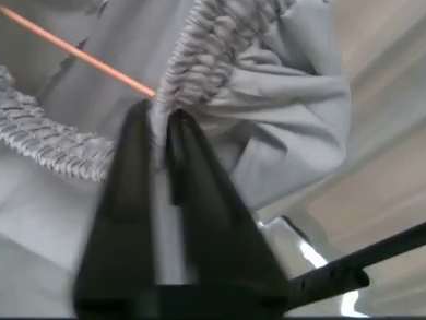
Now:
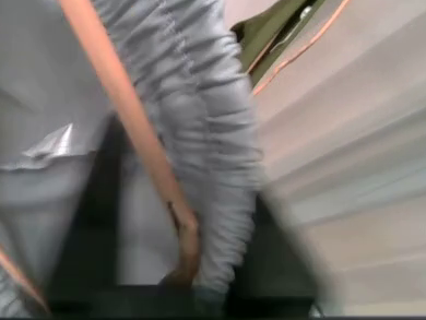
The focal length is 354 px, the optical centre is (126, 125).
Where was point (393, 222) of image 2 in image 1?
[389, 168]
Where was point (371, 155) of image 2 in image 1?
[351, 110]
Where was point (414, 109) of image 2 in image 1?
[376, 57]
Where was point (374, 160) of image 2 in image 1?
[354, 114]
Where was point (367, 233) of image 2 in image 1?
[368, 186]
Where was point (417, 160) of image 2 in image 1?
[392, 103]
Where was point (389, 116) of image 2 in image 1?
[356, 69]
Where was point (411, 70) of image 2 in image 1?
[363, 23]
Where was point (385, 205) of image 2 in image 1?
[376, 155]
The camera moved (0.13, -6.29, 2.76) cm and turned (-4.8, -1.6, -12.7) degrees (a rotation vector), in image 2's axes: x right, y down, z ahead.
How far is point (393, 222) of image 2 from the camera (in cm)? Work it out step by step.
Same point in image 1: (389, 168)
Lens distortion: too large to triangulate
Depth by eye ≈ 98.9 cm
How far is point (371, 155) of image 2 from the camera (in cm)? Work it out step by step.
Same point in image 1: (351, 110)
Lens distortion: too large to triangulate
Depth by eye ≈ 96.4 cm
